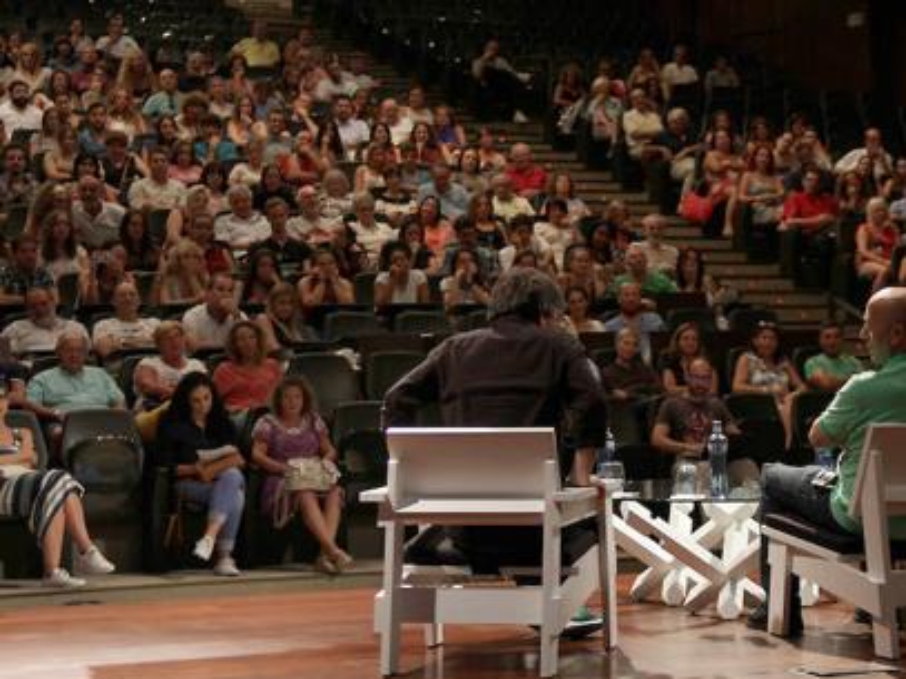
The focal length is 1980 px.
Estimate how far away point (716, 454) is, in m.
6.45
